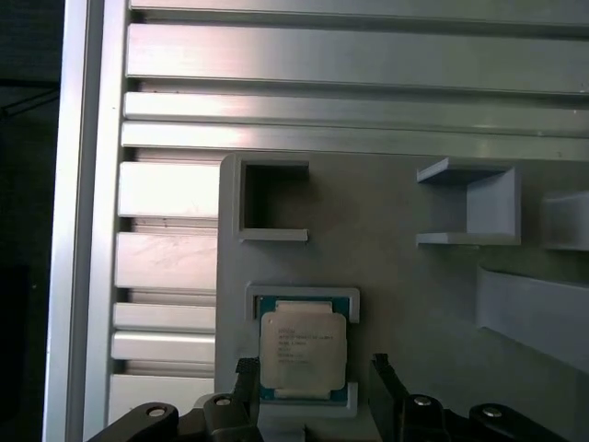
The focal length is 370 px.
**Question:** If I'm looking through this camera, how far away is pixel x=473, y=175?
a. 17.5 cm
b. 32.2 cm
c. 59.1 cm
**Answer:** a

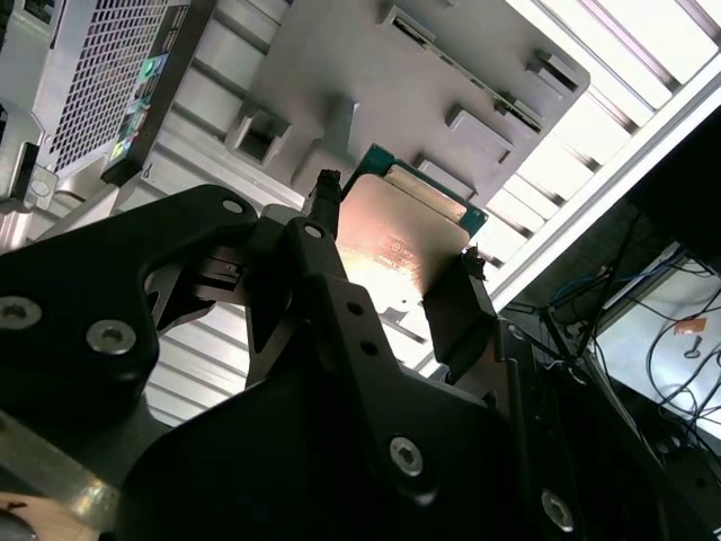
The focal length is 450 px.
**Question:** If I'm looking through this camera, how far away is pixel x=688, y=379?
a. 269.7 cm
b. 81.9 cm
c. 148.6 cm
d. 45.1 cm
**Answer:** c

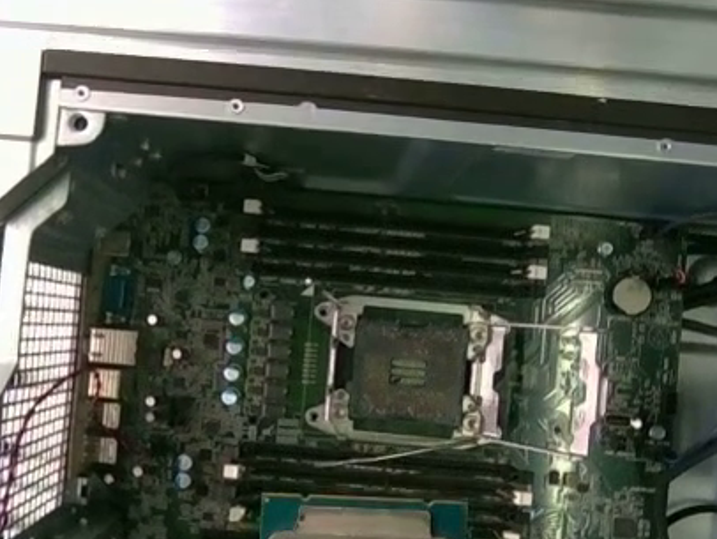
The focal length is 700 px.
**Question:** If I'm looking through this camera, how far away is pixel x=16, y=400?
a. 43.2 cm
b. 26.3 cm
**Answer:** b

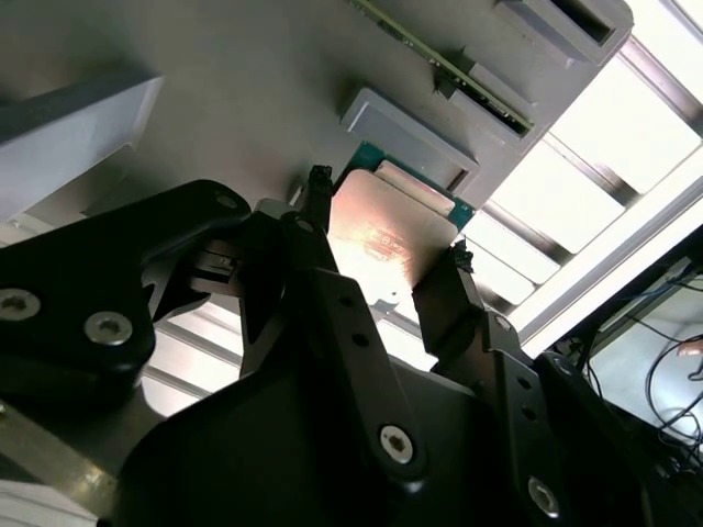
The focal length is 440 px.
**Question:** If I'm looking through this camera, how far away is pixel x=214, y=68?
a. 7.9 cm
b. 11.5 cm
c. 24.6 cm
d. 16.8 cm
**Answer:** d

